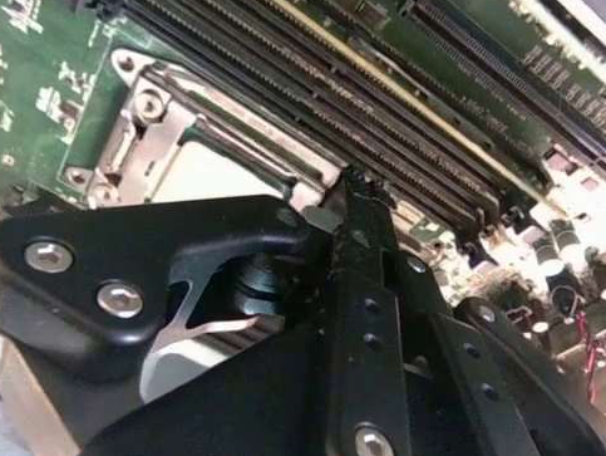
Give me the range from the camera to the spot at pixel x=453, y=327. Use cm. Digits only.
9.4

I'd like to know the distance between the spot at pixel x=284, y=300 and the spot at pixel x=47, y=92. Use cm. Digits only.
12.0

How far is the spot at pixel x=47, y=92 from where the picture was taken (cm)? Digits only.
17.1

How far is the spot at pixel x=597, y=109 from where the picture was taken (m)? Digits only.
0.145

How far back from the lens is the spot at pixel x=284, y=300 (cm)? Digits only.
11.1

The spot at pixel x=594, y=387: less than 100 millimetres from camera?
nope

